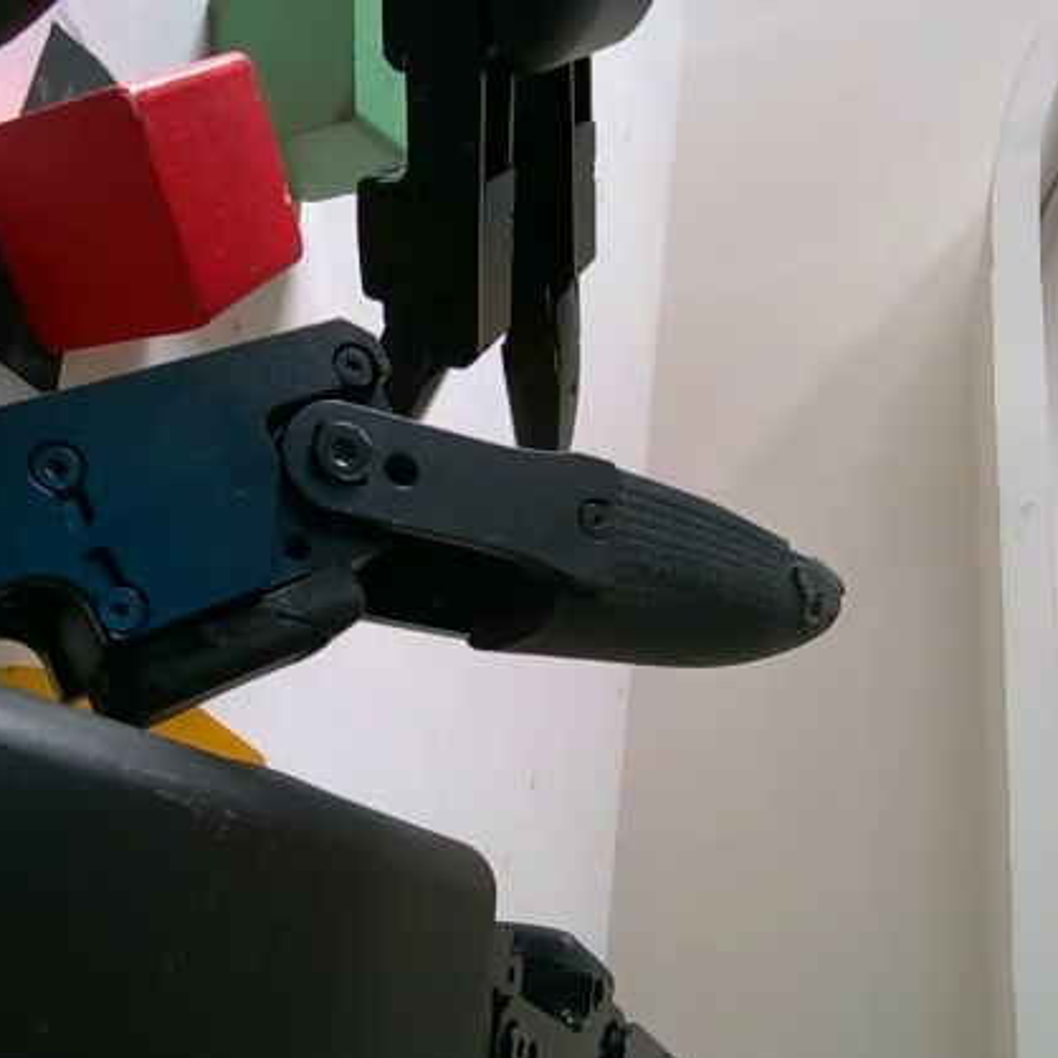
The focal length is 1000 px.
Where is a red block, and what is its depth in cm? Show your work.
Pixel: (135, 201)
Edge pixels: (4, 254), (282, 168)
Apparent size = sqrt((282 - 4)^2 + (254 - 168)^2) = 291 px
Physical size ≈ 6.0 cm
Distance = focal length * physical size / apparent size = 1000 * 6.0 / 291 = 20.6 cm
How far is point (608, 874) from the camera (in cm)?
58.4
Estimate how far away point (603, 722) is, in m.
0.579
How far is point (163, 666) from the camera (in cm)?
8.3
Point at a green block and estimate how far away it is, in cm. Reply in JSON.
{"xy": [332, 94], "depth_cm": 24.9}
